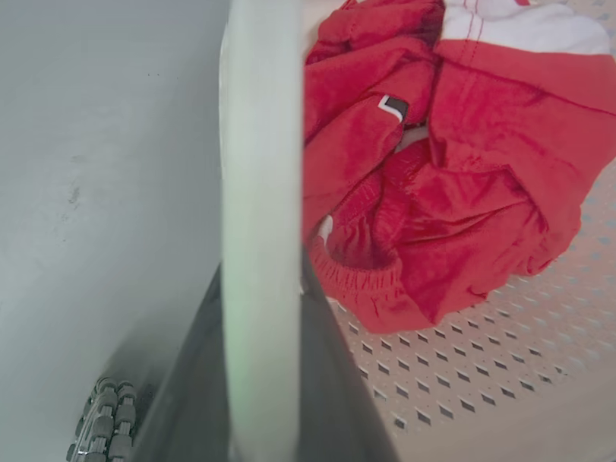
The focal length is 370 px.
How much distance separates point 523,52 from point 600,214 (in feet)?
0.534

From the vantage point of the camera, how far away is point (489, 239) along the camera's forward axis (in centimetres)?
22.3

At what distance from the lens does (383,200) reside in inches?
8.98

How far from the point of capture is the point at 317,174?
0.709 ft

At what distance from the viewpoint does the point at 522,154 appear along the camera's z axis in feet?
0.694

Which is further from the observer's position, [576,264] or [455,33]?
[576,264]

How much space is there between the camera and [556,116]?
212 millimetres

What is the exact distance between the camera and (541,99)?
210 millimetres

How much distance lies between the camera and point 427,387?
220 millimetres

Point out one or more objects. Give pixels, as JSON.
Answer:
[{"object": "white side handle", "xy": [260, 188]}]

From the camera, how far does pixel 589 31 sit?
20.2 centimetres

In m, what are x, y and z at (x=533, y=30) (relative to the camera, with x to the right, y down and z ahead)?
(0.117, -0.104, 0.198)

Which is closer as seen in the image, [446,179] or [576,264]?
[446,179]

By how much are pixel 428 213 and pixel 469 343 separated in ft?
0.302

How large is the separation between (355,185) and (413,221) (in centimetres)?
4.0

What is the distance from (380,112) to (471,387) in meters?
0.163

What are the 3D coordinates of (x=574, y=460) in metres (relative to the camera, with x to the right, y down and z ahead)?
(0.120, 0.103, 0.175)
